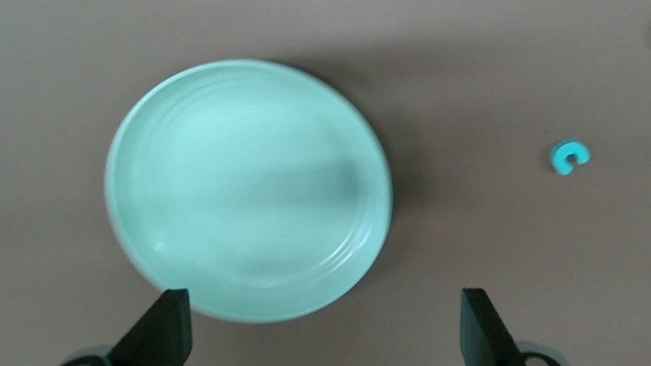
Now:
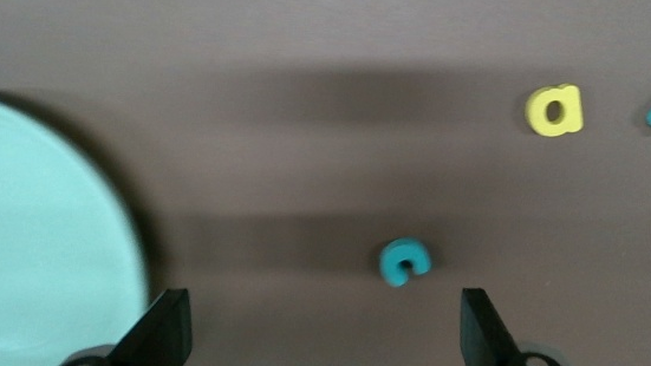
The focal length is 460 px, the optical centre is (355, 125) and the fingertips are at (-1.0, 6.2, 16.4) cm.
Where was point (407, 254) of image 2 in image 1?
[572, 150]
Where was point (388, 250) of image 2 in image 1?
[557, 148]
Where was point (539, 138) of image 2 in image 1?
out of view
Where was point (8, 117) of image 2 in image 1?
[292, 75]
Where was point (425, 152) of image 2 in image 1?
[581, 71]
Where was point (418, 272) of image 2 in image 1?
[580, 162]
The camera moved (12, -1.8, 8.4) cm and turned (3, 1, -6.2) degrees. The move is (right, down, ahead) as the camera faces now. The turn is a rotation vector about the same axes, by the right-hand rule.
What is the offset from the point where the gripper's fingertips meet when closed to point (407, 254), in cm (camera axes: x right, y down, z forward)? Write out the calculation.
Match in image 1: (572, 150)
Lens distortion: small
Corrected for the turn = (572, 150) rotated by (-3, -1, 6.2) degrees = (558, 197)
Disparity in x = 558 - 407 = 151 px
Pixels from centre = 558 - 355 = 203 px
Depth = (focal length × move right - pixels from centre × move ahead) / disparity = (460 × 12 - 203 × 8.4) / 151 = (5520 - 1705.2) / 151 = 3814.8 / 151 = 25.3 cm
Right of the camera = (x - centre x) × depth / focal length = (407 - 355) × 25.3 / 460 = 2.9 cm
Down from the camera = (y - centre y) × depth / focal length = (254 - 125) × 25.3 / 460 = 7.1 cm
From the fingertips = (right, down, depth) - fingertips = (2.9, 7.1, 25.3) - (-1.0, 6.2, 16.4) = (3.9, 0.9, 8.9) cm
Between the fingers? no
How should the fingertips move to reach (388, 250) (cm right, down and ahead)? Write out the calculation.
Match in image 1: (557, 148)
Lens distortion: small
Corrected for the turn = (557, 148) rotated by (-3, -1, 6.2) degrees = (544, 193)
Disparity in x = 544 - 388 = 156 px
Pixels from centre = 544 - 355 = 189 px
Depth = (focal length × move right - pixels from centre × move ahead) / disparity = (460 × 12 - 189 × 8.4) / 156 = (5520 - 1587.6) / 156 = 3932.4 / 156 = 25.2 cm
Right of the camera = (x - centre x) × depth / focal length = (388 - 355) × 25.2 / 460 = 1.8 cm
Down from the camera = (y - centre y) × depth / focal length = (250 - 125) × 25.2 / 460 = 6.8 cm
From the fingertips = (right, down, depth) - fingertips = (1.8, 6.8, 25.2) - (-1.0, 6.2, 16.4) = (2.8, 0.6, 8.8) cm
Between the fingers? no
